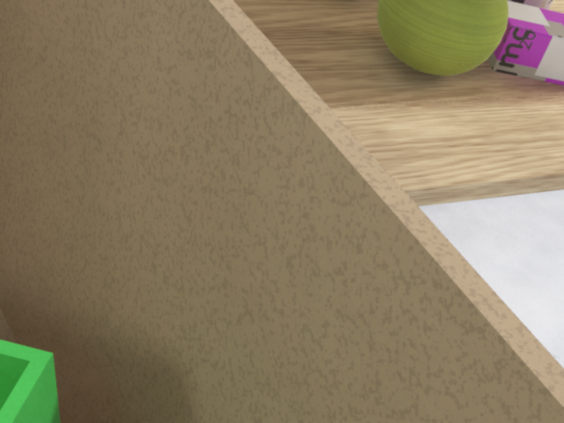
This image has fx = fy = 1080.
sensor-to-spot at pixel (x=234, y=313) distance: 0.240 m.
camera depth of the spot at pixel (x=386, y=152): 0.523 m.
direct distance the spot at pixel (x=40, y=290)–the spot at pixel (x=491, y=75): 0.360 m.
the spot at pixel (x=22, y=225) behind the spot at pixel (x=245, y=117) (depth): 0.123 m.
